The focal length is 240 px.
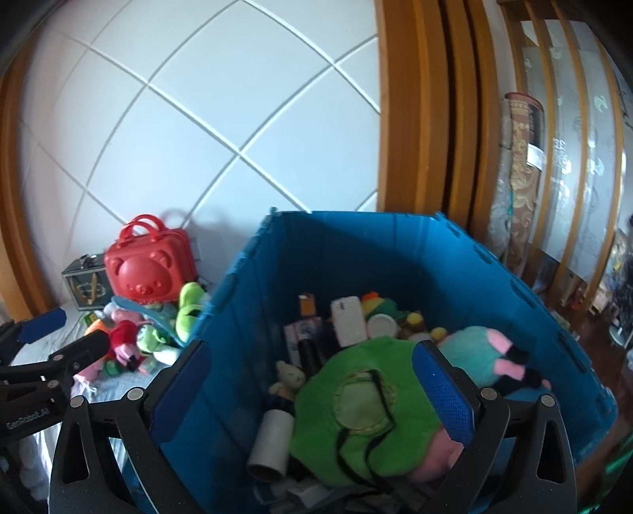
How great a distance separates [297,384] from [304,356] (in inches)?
2.34

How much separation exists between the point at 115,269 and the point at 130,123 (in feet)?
1.502

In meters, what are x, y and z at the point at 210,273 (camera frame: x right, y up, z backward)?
(-0.354, -0.010, -0.797)

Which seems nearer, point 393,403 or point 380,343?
point 393,403

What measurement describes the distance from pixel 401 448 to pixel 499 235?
3.061 ft

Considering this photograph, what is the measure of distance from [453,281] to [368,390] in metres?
0.285

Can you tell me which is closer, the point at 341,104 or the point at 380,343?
the point at 380,343

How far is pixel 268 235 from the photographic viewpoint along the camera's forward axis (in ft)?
1.375

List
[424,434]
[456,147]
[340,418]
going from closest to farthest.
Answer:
[424,434]
[340,418]
[456,147]

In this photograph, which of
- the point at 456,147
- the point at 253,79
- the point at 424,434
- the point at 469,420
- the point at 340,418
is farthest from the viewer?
the point at 456,147

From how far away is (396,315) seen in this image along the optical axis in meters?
0.510

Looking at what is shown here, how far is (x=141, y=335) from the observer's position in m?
0.460

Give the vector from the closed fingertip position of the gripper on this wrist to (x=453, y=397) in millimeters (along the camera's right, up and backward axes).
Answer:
(49, -9, 62)

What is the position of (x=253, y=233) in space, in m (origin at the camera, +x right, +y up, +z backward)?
(-0.191, 0.120, -0.771)

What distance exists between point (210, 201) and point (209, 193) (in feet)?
0.083

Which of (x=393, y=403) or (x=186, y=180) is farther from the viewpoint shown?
(x=186, y=180)

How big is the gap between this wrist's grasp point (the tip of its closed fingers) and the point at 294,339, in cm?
33.6

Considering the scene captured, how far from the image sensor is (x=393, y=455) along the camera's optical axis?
0.181m

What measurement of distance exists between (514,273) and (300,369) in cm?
110.0

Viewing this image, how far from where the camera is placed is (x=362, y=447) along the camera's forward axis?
0.641 ft

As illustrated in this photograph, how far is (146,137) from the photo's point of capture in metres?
0.541

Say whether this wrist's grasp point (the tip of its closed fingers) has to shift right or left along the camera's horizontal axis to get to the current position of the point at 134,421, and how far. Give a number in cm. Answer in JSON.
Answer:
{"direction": "left", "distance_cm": 5.5}

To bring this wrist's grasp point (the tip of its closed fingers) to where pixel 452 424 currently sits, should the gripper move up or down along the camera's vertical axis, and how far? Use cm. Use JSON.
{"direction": "down", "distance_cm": 1.9}

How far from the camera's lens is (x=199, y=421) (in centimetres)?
14.9

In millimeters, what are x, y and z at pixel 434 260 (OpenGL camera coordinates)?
(275, 21, -502)

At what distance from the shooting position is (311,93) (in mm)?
595

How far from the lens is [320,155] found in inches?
27.37
